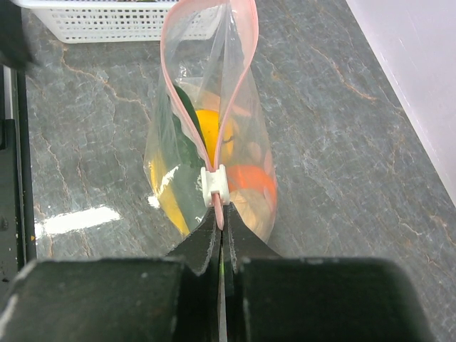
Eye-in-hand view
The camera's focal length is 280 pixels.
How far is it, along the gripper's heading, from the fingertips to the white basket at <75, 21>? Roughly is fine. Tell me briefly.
Something like 37 centimeters.
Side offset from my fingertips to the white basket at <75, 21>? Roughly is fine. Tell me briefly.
23 centimeters left, approximately.
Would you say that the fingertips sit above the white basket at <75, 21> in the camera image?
No.
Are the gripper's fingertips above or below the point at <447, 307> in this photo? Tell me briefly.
In the photo, the gripper's fingertips are above the point at <447, 307>.
